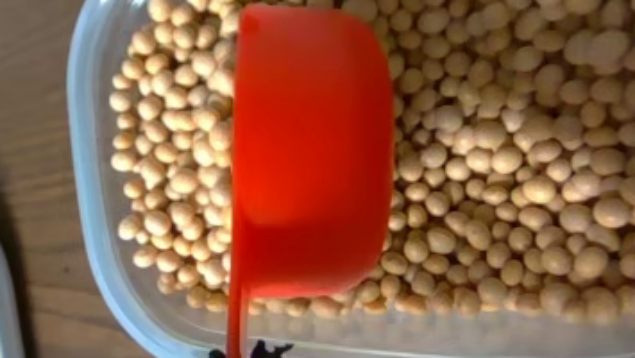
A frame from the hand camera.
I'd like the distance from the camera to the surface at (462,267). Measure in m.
0.150
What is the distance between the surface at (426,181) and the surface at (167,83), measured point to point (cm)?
7.5
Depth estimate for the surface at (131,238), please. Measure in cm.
16.1
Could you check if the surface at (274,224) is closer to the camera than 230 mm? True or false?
true
